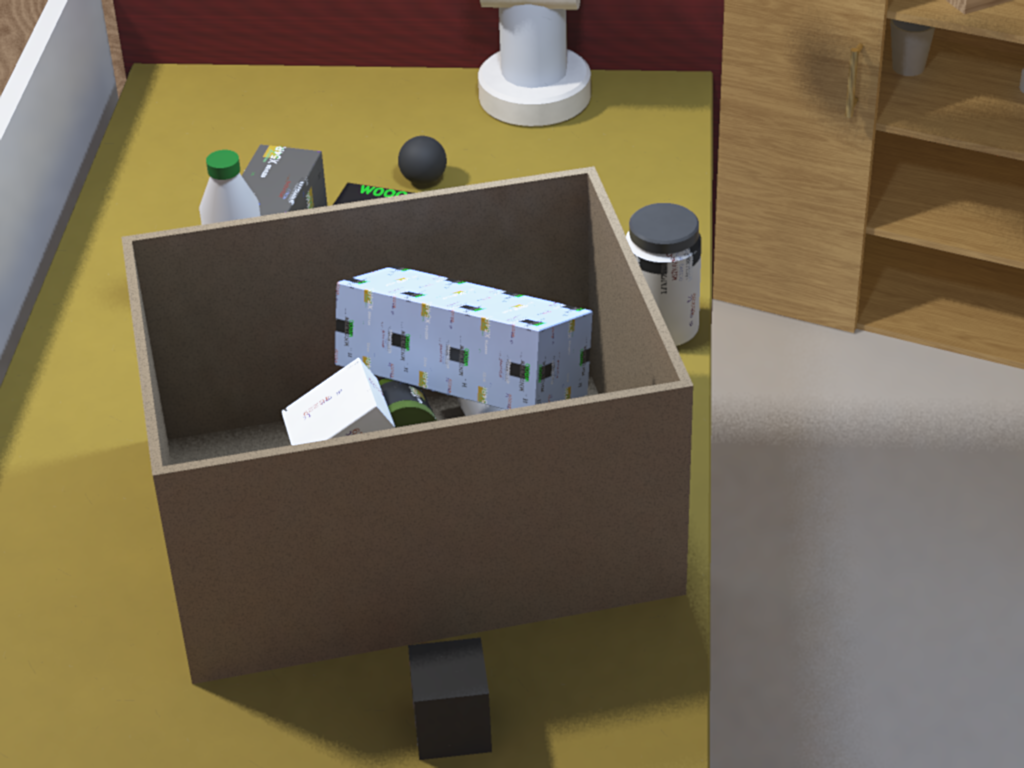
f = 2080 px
Need depth of the block at pixel column 450, row 698 from the camera. Give it in metres. Answer in JSON.

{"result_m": 1.52}

Using depth, how far is the ball at pixel column 422, row 160 from the block at pixel column 450, row 698? Give it in metres. Answer in JSON.

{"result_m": 0.75}

Calculate the distance from the spot at pixel column 222, row 304 to the box at pixel column 339, row 407. Give it in metres. Answer in JSON.

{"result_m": 0.23}

Looking at this photo, what's the depth of the ball at pixel column 422, row 160? Give it in metres. Answer in JSON.

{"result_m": 2.11}

Is the box at pixel column 339, row 407 more distant from the camera than 0.67 metres? Answer in JSON.

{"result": true}

I want to know how far the spot at pixel column 899, row 662 is from the camera. Give it in metres. Answer in JSON.

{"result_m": 2.69}

How far is the spot at pixel column 273, row 356 away from the spot at pixel column 515, row 501? Give it in metres. Answer in JSON.

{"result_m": 0.33}

How far does the spot at pixel column 515, row 501 lie from the point of view of this shot? Give it in metres. Answer in JSON.

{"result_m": 1.58}

